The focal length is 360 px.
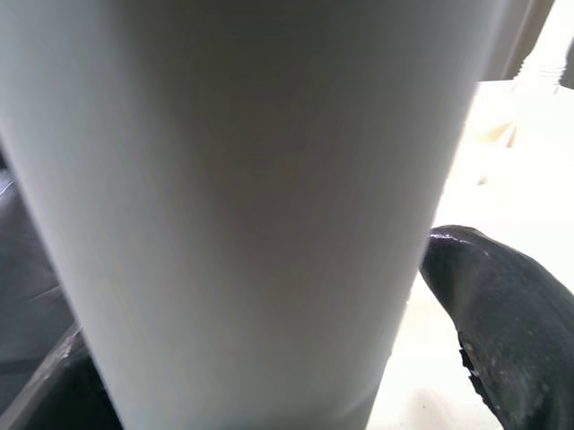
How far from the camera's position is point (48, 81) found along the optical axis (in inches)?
1.53

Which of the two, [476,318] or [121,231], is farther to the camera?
[476,318]

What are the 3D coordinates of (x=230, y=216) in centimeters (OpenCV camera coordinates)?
(-0.7, 0.1, 4.6)

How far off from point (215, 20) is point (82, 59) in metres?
0.015

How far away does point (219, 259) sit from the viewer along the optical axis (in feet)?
0.158

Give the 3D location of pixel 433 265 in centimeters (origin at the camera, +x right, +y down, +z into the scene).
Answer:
(3.3, 1.2, 8.0)

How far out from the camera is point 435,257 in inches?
3.12

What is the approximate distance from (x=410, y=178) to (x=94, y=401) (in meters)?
0.062

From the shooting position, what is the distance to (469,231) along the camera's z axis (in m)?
0.075

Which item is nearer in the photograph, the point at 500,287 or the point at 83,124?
the point at 83,124

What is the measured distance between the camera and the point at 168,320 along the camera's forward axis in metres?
0.053

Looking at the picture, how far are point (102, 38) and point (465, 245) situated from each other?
0.070 metres

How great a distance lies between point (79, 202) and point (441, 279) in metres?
0.071

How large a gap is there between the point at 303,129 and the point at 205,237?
0.061ft

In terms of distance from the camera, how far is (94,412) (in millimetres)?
60

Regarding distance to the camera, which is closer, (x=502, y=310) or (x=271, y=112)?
(x=271, y=112)

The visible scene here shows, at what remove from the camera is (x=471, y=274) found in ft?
0.232

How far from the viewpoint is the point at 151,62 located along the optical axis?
3.8 cm

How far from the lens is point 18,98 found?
1.59 inches

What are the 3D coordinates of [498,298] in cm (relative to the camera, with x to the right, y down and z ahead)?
(3.8, 1.6, 6.5)
